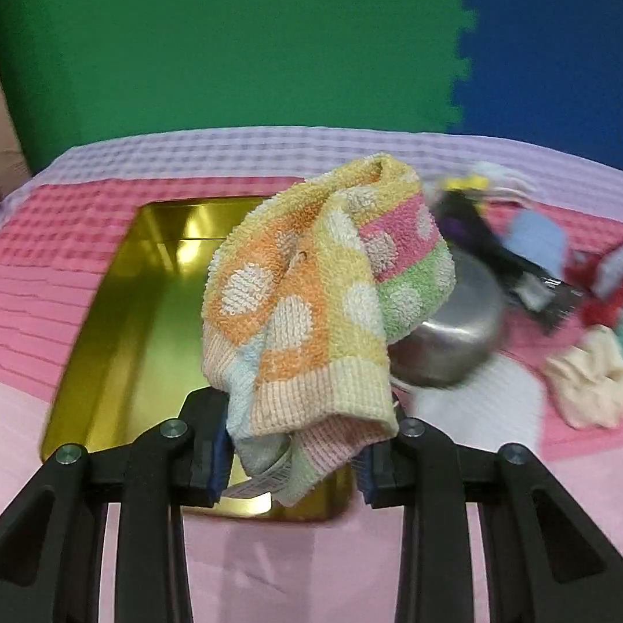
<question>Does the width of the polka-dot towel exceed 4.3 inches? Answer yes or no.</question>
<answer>No.</answer>
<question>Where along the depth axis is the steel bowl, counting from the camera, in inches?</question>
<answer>8.3 inches.</answer>
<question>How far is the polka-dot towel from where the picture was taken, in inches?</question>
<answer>3.1 inches.</answer>
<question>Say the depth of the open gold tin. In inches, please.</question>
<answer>10.4 inches.</answer>
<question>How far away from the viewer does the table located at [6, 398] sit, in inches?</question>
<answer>8.7 inches.</answer>
